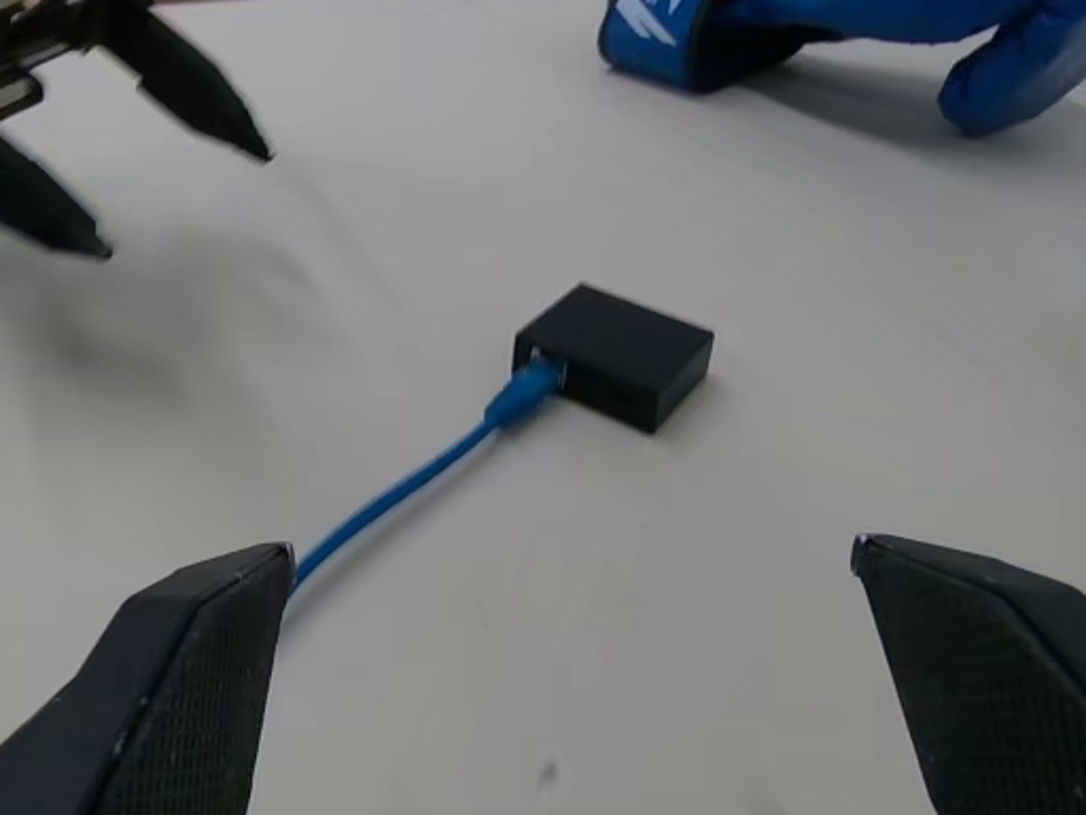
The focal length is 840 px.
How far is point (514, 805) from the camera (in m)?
0.174
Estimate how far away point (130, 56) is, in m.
0.300
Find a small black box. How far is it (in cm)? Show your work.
Position in the image: (633, 359)
Edge pixels: (532, 321), (693, 388)
Size in pixels = √((693 − 532)² + (388 − 321)²) = 174 px
Physical size ≈ 5.8 cm
Distance = focal length × physical size / size in pixels = 840 × 5.8 / 174 = 28.0 cm
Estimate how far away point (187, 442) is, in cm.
25.5
